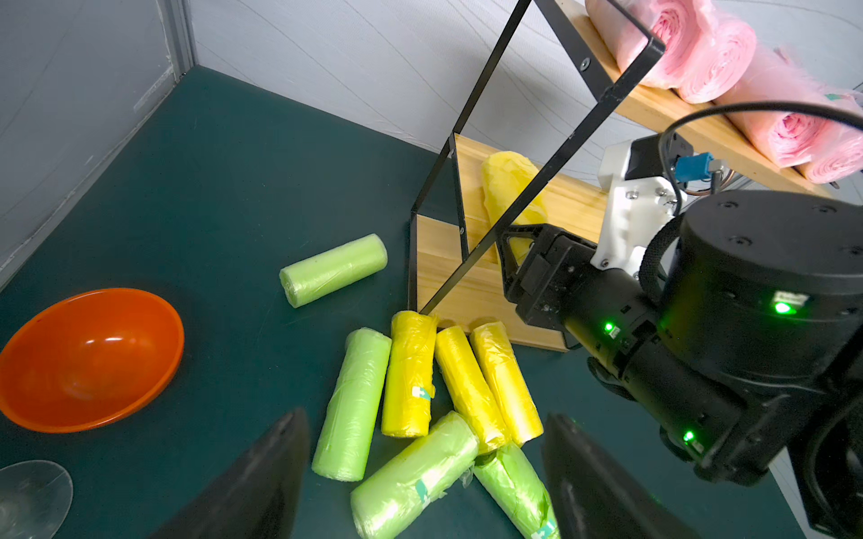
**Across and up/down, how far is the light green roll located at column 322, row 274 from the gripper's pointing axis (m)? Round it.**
The gripper should go 0.13 m left and 0.10 m down.

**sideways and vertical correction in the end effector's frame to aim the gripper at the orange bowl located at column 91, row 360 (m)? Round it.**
In the end effector's frame, pointing the fingers straight at the orange bowl located at column 91, row 360 calls for a shift of 0.30 m left and 0.11 m down.

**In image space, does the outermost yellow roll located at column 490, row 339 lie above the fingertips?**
Yes.

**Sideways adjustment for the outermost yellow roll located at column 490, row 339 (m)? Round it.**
0.08 m right or so.

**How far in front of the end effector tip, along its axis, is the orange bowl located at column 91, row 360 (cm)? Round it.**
14 cm forward.

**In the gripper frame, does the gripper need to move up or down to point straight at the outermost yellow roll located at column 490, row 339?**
It's down.

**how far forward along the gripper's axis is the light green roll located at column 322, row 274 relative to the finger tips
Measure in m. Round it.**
Approx. 0.27 m.

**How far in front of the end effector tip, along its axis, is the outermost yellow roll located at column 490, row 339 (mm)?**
258 mm from the fingertips.

